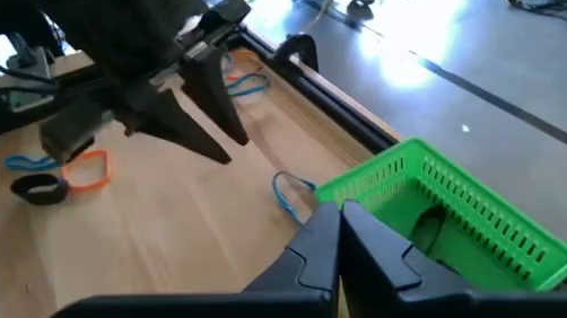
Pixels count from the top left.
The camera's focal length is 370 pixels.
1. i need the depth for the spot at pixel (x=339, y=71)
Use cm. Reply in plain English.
The estimated depth of the spot at pixel (x=339, y=71) from the camera is 206.0 cm.
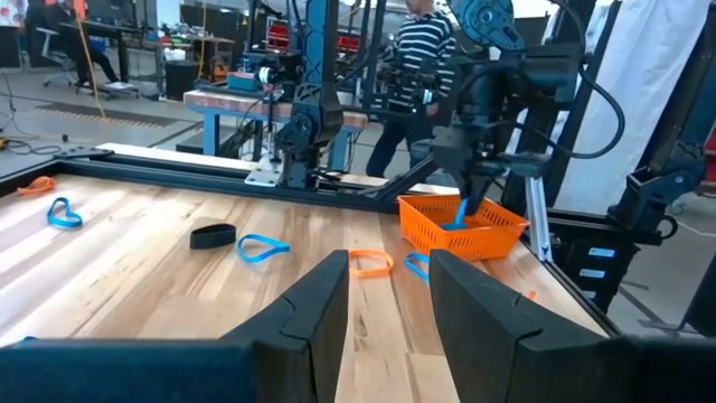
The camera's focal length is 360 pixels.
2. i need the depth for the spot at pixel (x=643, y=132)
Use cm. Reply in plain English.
The estimated depth of the spot at pixel (x=643, y=132) from the camera is 228.8 cm.
